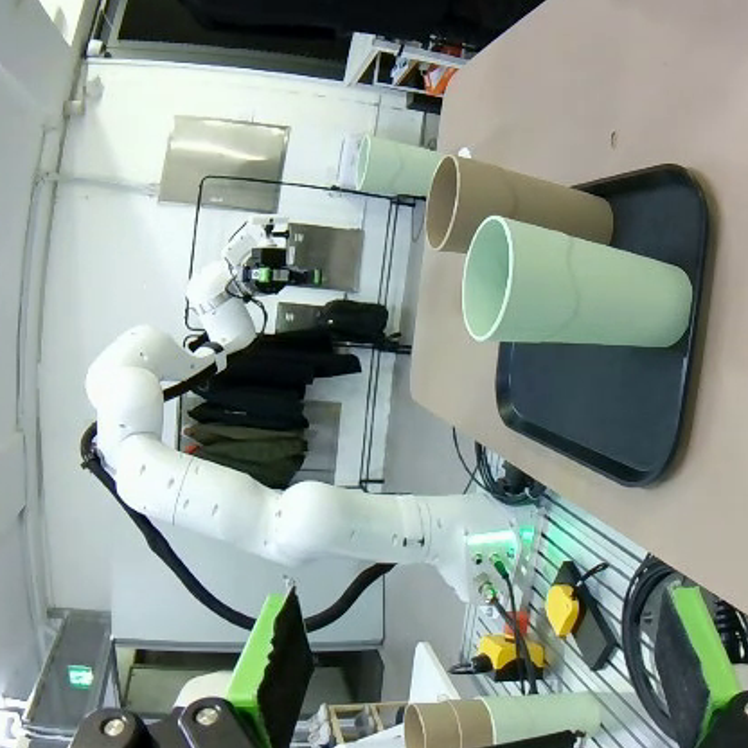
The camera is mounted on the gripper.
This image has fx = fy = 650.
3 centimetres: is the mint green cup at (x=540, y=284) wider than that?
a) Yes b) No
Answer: a
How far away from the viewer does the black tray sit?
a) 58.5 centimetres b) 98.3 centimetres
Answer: a
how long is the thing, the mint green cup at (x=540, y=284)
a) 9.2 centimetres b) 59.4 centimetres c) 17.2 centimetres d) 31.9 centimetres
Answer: c
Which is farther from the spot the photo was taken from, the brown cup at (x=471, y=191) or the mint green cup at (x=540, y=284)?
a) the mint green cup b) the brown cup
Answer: b
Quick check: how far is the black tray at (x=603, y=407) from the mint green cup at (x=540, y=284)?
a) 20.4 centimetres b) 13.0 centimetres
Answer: a
